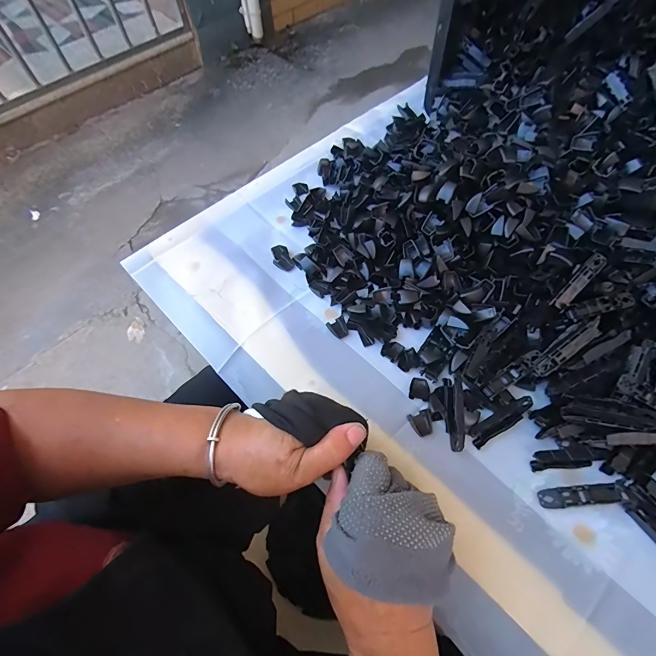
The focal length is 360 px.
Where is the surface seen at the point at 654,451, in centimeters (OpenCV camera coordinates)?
(26.7, 10.1, 29.8)

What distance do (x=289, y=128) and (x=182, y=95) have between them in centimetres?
45.1

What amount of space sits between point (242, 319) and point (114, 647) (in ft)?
0.943

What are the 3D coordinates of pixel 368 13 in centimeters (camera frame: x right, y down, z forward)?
(18.8, -147.6, 171.0)

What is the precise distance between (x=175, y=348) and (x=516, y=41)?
89.4 cm

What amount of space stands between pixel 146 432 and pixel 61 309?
938 mm

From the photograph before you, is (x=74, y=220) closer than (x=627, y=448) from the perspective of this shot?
No

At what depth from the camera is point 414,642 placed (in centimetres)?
22.6

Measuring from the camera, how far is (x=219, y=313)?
1.398 feet

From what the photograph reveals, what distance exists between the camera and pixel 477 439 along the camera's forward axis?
12.72 inches

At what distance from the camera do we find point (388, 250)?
0.418 m

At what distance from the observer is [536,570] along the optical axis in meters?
0.273

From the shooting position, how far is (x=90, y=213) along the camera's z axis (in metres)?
1.184

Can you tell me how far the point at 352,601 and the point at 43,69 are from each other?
1.917 metres

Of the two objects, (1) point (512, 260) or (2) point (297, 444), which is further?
(1) point (512, 260)

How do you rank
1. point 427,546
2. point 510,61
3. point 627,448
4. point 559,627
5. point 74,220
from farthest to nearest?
point 74,220
point 510,61
point 627,448
point 559,627
point 427,546

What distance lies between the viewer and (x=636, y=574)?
266 millimetres

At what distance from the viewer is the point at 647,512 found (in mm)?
284

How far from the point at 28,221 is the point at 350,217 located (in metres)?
1.208

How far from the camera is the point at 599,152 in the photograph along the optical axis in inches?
15.63

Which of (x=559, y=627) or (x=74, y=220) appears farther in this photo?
(x=74, y=220)

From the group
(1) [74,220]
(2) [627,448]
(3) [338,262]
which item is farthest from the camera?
(1) [74,220]

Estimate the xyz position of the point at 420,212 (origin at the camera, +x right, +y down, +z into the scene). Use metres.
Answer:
(0.104, -0.130, 0.410)
